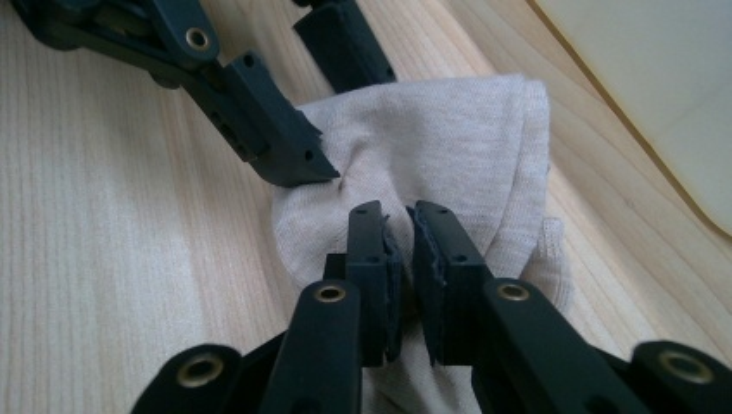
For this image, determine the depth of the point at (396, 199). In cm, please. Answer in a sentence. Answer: In this image, the depth of the point at (396, 199) is roughly 9.9 cm.
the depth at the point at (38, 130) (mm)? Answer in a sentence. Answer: Measured from the camera, the point at (38, 130) is 129 mm away.
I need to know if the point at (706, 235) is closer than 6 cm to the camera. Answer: nope
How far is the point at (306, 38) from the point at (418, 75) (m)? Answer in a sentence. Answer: Measured point to point, the point at (306, 38) and the point at (418, 75) are 0.054 m apart.
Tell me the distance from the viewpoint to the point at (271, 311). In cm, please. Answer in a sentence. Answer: The point at (271, 311) is at a depth of 11.0 cm.
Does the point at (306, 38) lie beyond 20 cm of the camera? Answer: nope
